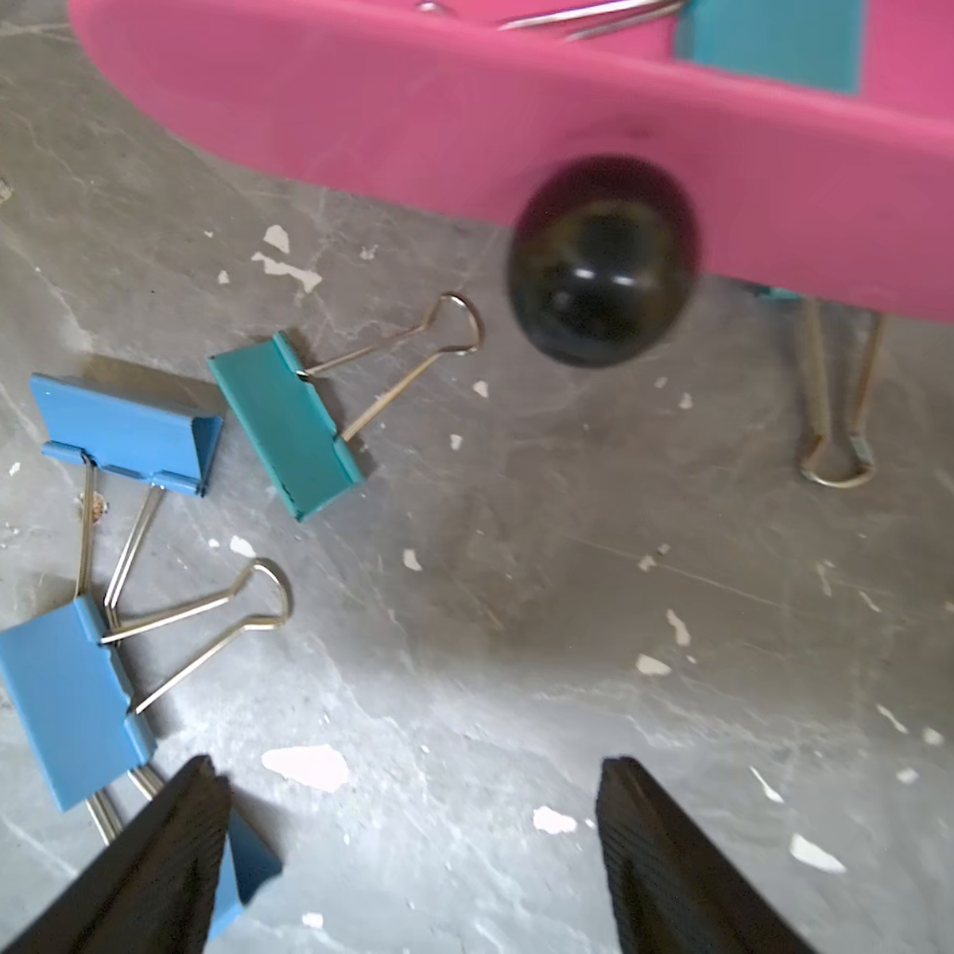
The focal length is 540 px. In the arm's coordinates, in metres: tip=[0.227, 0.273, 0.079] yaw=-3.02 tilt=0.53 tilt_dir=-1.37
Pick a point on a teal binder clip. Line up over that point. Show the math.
Teal binder clip: at (262, 375)
Spot straight below the gripper: (416, 667)
Offset right in the picture: about -0.046 m
Offset up in the picture: about 0.084 m
Picture right, in the arm's axes = (cos(yaw), sin(yaw)) = (cos(-3.02), sin(-3.02)) = (-0.993, -0.121)
Picture up, in the arm's axes = (-sin(yaw), cos(yaw)) = (0.121, -0.993)
Move = offset right * picture right + offset up * picture up = -0.046 * (-0.993, -0.121) + 0.084 * (0.121, -0.993) = (0.056, -0.078) m
New position = tip + move = (0.227, 0.273) + (0.056, -0.078) = (0.283, 0.195) m
Length of the move = sqrt(0.056^2 + (-0.078)^2) = 0.096 m
Lined up before moving (within 0.02 m)? 0.096 >= 0.02, so no
